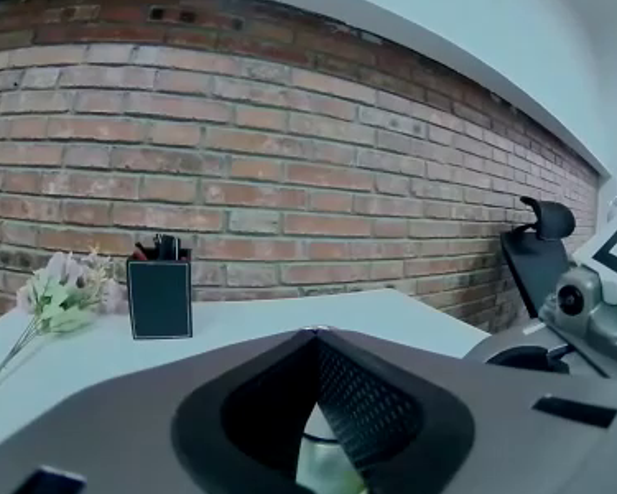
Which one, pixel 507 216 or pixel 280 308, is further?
pixel 507 216

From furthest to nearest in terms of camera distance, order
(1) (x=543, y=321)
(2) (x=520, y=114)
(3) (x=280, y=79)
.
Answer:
(2) (x=520, y=114), (3) (x=280, y=79), (1) (x=543, y=321)

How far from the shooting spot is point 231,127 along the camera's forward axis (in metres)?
0.510

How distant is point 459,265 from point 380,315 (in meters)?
0.506

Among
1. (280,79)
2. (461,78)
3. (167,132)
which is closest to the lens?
(167,132)

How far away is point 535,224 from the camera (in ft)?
2.315

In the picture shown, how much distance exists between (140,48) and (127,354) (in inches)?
24.41

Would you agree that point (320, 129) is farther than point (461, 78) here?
No

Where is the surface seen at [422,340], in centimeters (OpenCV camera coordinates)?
(19.8, 17.0, 41.3)

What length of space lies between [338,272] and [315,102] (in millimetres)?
443

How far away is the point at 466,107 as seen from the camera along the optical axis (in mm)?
724

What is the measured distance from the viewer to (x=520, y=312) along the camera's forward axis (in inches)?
42.61

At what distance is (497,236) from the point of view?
2.904 feet

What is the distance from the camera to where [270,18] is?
0.476m

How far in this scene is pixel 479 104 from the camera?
745 mm

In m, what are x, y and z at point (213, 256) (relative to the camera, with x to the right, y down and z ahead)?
(-0.214, 0.023, 0.549)

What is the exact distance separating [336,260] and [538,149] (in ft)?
4.247

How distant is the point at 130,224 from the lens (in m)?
0.481

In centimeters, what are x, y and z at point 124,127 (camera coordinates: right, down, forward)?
(-40.8, -24.4, 43.8)

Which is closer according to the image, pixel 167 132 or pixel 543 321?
pixel 543 321

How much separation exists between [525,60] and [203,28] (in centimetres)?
118.7

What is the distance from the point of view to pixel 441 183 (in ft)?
2.398

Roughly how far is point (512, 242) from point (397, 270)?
0.443 meters
